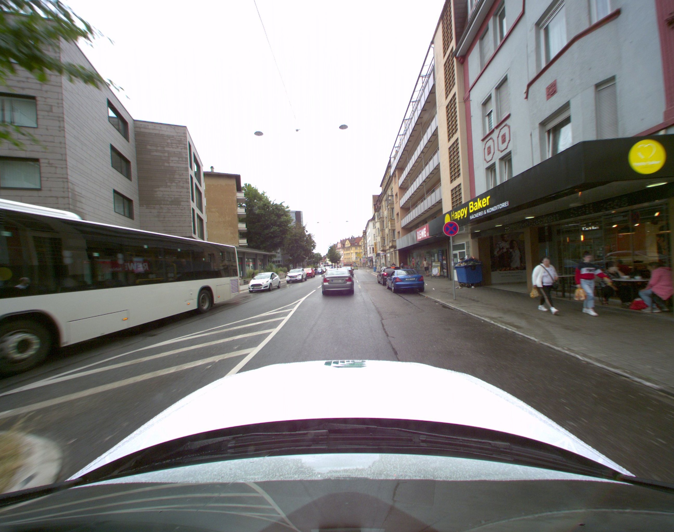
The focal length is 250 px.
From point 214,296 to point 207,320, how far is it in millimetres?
2622

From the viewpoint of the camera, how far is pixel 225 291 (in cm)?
1185

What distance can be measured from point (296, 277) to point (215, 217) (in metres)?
23.2

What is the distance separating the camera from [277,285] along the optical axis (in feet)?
69.8

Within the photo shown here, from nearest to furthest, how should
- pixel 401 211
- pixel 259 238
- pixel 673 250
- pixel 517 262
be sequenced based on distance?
pixel 673 250
pixel 517 262
pixel 401 211
pixel 259 238

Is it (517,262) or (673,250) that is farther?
(517,262)

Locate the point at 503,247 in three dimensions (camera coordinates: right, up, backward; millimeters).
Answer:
(8879, 896, -13847)

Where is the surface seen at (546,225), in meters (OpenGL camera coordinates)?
(8.12, 1.52, -9.98)

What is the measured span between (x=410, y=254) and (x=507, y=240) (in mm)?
20359

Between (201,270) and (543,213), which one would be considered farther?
(201,270)

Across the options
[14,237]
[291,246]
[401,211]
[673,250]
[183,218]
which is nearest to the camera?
[14,237]

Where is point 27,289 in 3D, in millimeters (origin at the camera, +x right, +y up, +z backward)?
(-5965, -462, -4792)

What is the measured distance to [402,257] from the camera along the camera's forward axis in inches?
1451

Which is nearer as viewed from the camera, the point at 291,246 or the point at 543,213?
the point at 543,213

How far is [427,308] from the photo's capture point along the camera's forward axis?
8691 millimetres

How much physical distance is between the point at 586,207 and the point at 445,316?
5064 mm

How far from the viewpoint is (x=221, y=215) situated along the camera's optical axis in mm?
42956

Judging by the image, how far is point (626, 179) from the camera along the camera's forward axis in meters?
4.93

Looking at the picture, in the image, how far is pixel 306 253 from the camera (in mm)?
58730

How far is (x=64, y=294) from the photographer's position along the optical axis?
514 cm

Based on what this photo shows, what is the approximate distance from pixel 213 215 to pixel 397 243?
1218 inches

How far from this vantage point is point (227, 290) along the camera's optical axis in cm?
1210

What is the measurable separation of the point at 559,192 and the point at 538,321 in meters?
3.19
